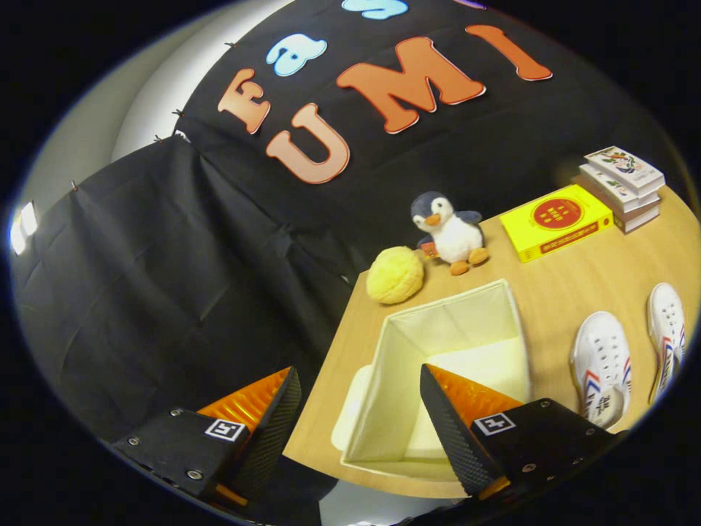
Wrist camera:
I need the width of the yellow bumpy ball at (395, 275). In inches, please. 5.6 in wide.
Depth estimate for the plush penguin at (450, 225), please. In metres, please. Approximately 0.516 m.
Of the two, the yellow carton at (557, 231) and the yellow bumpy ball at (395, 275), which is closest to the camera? The yellow carton, I think.
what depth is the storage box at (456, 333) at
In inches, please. 13.4 in from the camera.
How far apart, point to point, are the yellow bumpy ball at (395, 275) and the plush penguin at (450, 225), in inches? Roughly 7.5 in in a straight line.
